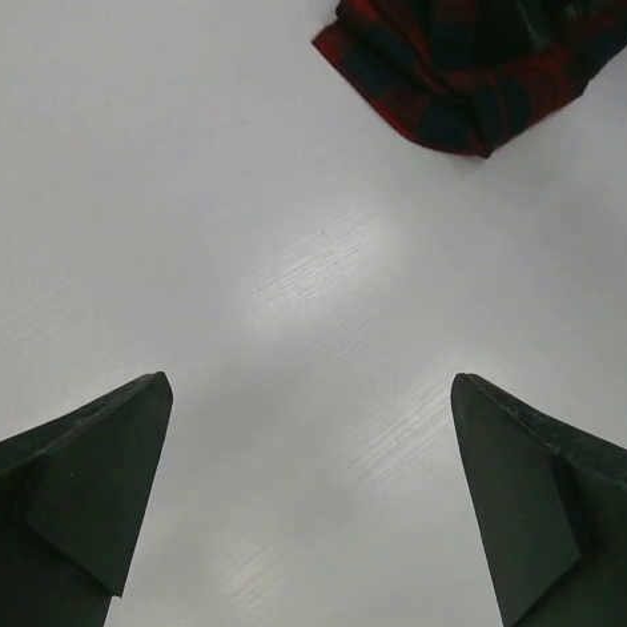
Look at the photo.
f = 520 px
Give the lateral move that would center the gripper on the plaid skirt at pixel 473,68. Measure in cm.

For the plaid skirt at pixel 473,68: 12.4 centimeters right.

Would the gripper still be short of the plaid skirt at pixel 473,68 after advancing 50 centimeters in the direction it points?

No.

